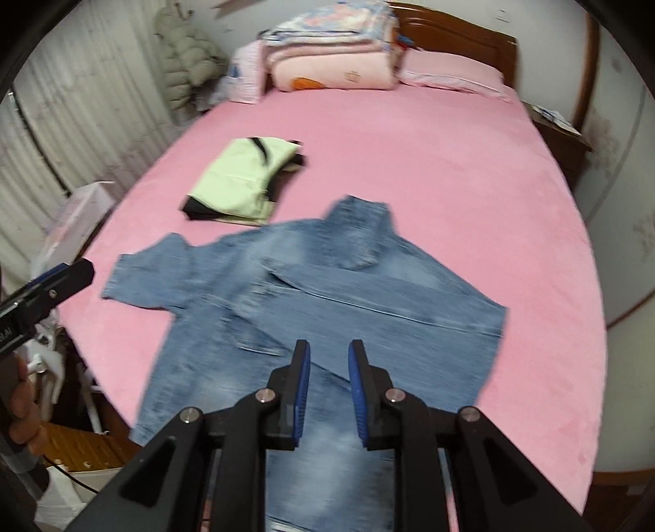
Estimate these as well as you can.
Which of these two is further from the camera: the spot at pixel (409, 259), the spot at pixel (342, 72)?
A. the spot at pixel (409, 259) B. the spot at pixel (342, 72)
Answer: B
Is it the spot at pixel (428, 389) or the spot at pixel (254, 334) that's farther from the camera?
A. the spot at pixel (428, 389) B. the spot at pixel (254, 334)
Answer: B
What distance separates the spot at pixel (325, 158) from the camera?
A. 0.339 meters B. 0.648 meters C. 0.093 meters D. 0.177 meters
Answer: B
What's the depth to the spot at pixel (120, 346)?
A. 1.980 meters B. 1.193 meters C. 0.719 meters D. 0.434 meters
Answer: D
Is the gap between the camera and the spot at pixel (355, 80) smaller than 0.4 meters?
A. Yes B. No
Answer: B
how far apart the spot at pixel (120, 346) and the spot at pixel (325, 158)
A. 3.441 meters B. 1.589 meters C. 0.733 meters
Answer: C
